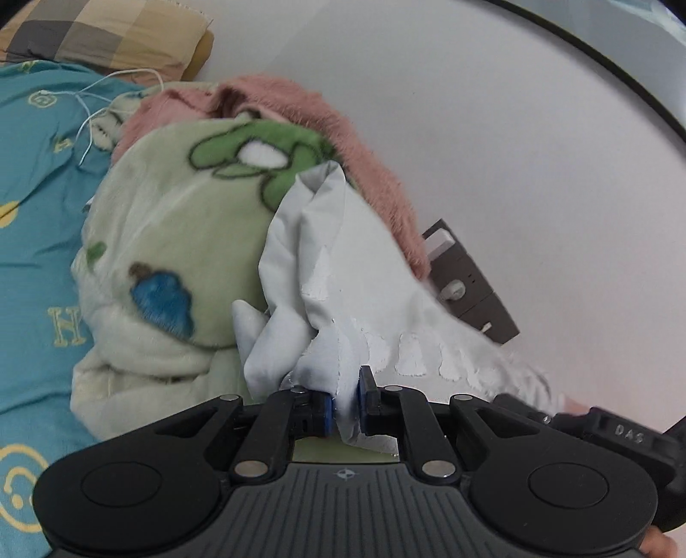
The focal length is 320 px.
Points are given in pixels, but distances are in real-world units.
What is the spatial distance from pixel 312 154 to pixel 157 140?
17.7 cm

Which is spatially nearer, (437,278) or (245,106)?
(245,106)

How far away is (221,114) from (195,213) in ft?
0.818

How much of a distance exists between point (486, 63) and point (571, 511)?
2.565 feet

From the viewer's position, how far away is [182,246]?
0.230 meters

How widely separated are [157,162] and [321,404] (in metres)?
0.308

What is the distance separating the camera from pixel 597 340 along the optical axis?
411mm

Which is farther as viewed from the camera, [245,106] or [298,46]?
[298,46]

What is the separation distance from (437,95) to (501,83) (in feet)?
0.488

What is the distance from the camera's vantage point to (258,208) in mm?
266

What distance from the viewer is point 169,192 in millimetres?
254

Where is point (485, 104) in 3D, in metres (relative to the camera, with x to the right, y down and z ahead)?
(0.287, -0.404, 0.523)

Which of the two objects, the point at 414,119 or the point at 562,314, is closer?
the point at 562,314

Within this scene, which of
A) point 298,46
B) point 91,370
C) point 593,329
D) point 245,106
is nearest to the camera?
point 91,370

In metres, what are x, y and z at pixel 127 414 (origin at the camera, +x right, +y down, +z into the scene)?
(-0.168, 0.087, 0.194)

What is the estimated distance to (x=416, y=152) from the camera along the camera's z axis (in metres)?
0.617

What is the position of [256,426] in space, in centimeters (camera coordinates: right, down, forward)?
(-2.4, 3.3, 7.9)

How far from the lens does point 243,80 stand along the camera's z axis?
36.5cm

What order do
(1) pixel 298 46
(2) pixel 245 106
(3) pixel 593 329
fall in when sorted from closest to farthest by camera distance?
(2) pixel 245 106, (3) pixel 593 329, (1) pixel 298 46

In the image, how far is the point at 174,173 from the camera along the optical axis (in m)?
0.270

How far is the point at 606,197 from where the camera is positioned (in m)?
0.399

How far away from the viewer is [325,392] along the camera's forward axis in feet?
0.380

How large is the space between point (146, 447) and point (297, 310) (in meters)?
0.098
